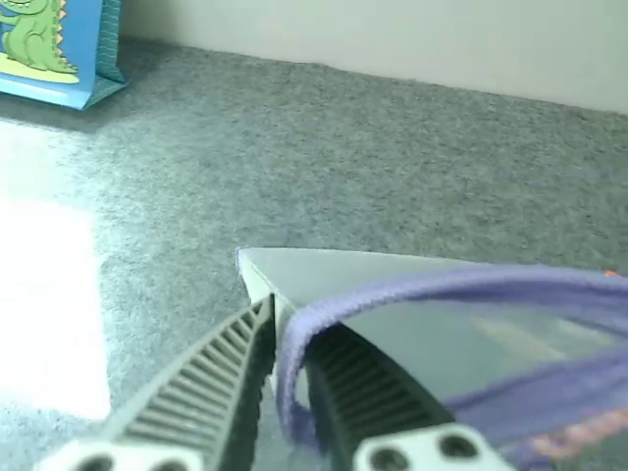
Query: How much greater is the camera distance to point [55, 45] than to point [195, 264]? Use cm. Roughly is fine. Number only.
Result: 8
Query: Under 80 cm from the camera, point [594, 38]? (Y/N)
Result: Y.
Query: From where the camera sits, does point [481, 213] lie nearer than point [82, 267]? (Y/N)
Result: N.
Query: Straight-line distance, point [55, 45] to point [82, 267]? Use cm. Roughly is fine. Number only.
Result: 22
